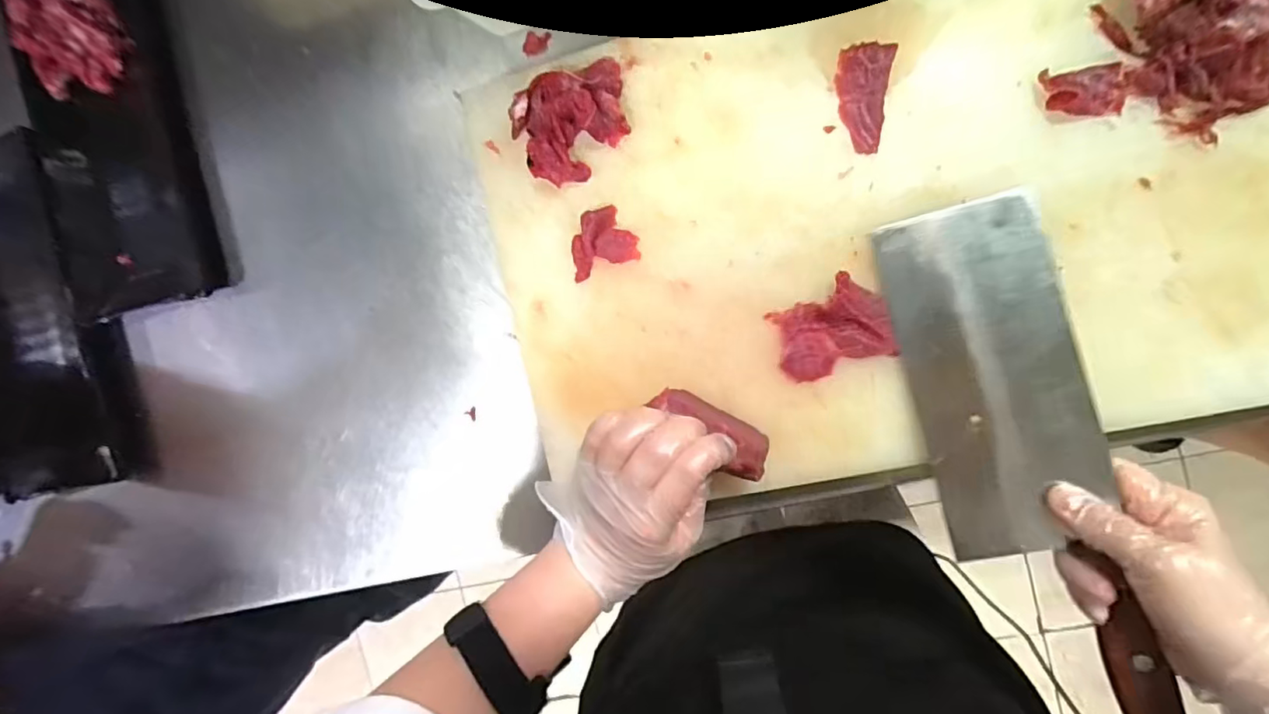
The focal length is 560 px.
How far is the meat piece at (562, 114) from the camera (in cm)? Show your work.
Opposite edges: (511, 138), (623, 109)
True size ≈ 7.2 cm
Size in the image = √((623 - 511)² + (138 - 109)²) = 116 px
Depth = focal length × true size / size in the image = 560 × 7.2 / 116 = 34.8 cm
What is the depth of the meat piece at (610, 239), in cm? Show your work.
Opposite edges: (573, 264), (638, 238)
True size ≈ 4.5 cm
Size in the image = √((638 - 573)² + (264 - 238)²) = 70 px
Depth = focal length × true size / size in the image = 560 × 4.5 / 70 = 36.0 cm
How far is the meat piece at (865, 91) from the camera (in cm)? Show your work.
Opposite edges: (876, 42), (855, 152)
True size ≈ 6.5 cm
Size in the image = √((876 - 855)² + (152 - 42)²) = 112 px
Depth = focal length × true size / size in the image = 560 × 6.5 / 112 = 32.5 cm
